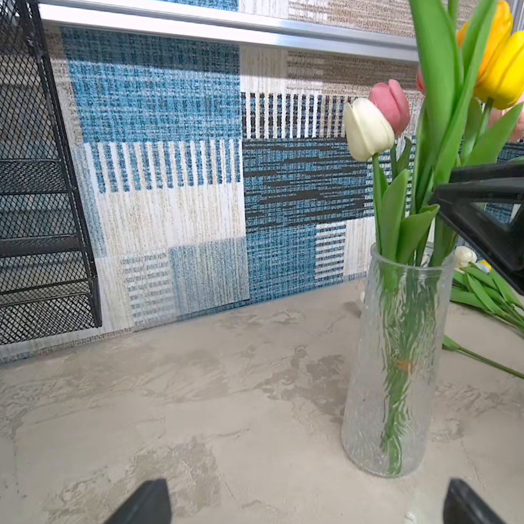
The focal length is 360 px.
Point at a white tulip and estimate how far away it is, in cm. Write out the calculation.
Pixel: (368, 129)
Opposite edges: (351, 102), (377, 152)
Apparent size = sqrt((377 - 351)^2 + (152 - 102)^2) = 56 px
Physical size: about 4.0 cm
Depth = focal length * physical size / apparent size = 360 * 4.0 / 56 = 25.7 cm
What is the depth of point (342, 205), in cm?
69.9
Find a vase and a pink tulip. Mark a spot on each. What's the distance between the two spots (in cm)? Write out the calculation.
Vase: pixel (389, 400), depth: about 31.2 cm
Pink tulip: pixel (389, 99), depth: about 29.1 cm
Offset across the image: about 23.2 cm
Depth offset = 31.2 - 29.1 = 2.1 cm
Distance = sqrt(offset across the image^2 + depth offset^2) = sqrt(23.2^2 + 2.1^2) = 23.3 cm
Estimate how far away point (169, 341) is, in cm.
53.0
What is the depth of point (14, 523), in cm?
29.9
